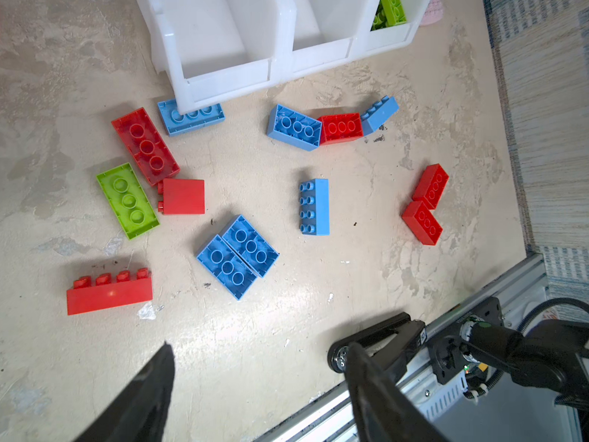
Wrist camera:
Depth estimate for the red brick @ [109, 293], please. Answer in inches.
7.5

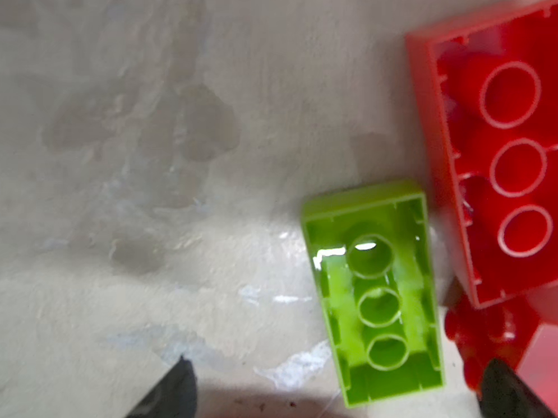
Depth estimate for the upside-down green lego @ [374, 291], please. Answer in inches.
4.1

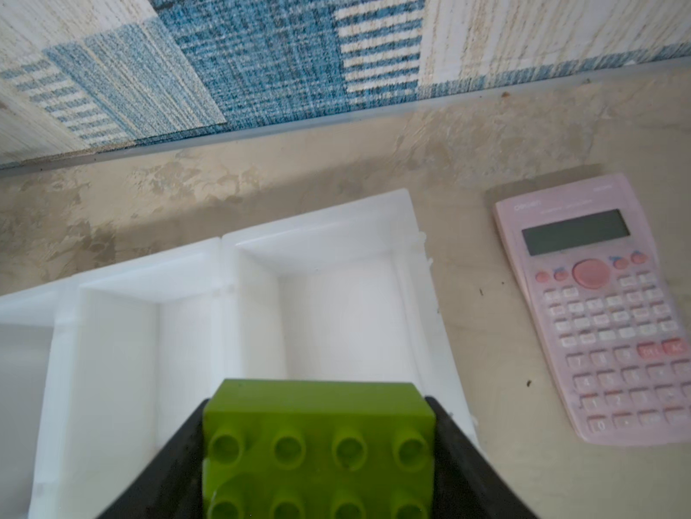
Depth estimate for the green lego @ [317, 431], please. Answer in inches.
2.5

